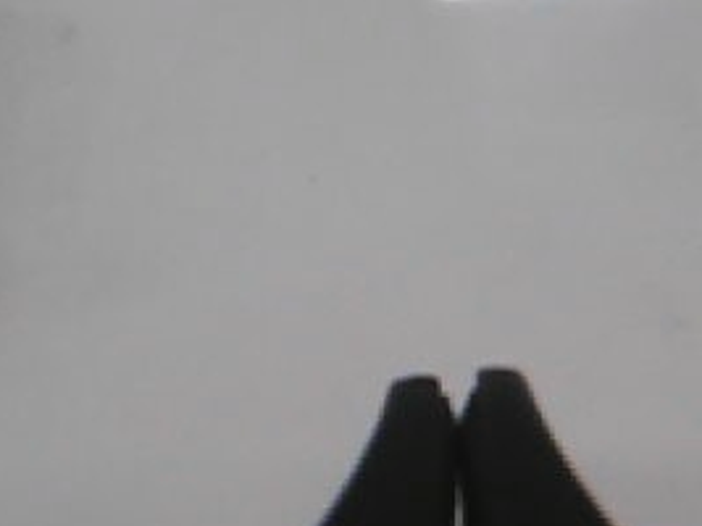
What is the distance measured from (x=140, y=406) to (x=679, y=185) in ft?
0.43

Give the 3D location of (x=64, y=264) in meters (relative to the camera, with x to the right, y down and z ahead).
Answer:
(-0.068, 0.000, 0.318)

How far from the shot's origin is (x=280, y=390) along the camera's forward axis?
0.968 feet

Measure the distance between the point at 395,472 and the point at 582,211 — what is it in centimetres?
19.8

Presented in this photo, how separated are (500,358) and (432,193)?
1.64 inches

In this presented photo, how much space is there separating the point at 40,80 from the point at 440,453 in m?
0.26

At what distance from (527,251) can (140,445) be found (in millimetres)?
97

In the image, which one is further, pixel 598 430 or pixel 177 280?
pixel 177 280

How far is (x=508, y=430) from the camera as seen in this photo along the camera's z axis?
0.332 feet

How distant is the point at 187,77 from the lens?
321 mm

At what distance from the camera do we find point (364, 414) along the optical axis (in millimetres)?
289

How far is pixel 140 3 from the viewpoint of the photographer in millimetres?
329

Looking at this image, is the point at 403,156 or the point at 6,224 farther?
the point at 6,224

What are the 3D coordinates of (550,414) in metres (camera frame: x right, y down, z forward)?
(0.043, 0.032, 0.277)

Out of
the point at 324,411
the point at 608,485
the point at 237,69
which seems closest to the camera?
the point at 608,485

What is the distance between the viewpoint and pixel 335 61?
311 millimetres

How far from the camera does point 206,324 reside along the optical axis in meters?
0.30

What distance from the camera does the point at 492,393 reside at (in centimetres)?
11.1

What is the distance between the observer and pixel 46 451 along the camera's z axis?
12.09 inches

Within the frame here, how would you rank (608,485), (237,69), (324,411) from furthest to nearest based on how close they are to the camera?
(237,69) > (324,411) > (608,485)

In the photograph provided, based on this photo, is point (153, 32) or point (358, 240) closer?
point (358, 240)

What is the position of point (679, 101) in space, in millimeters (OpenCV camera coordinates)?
(74, -36, 285)

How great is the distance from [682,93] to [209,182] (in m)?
0.11
